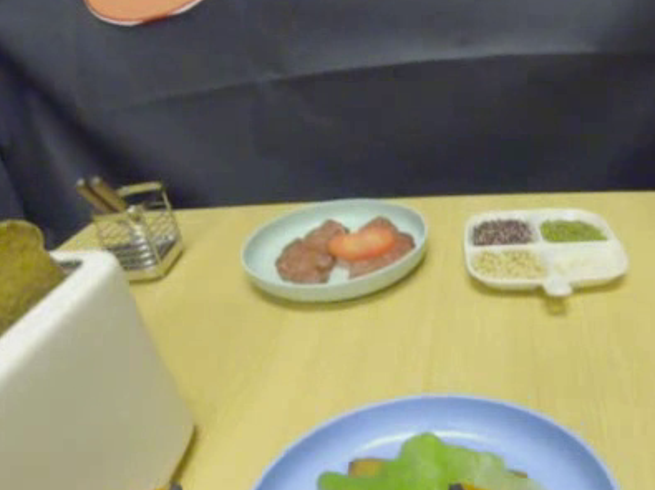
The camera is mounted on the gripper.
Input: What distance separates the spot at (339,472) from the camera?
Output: The spot at (339,472) sits about 29.1 cm away.
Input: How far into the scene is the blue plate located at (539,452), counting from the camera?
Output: About 27.4 cm.
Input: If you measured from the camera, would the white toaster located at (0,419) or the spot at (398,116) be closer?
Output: The white toaster located at (0,419) is closer to the camera.
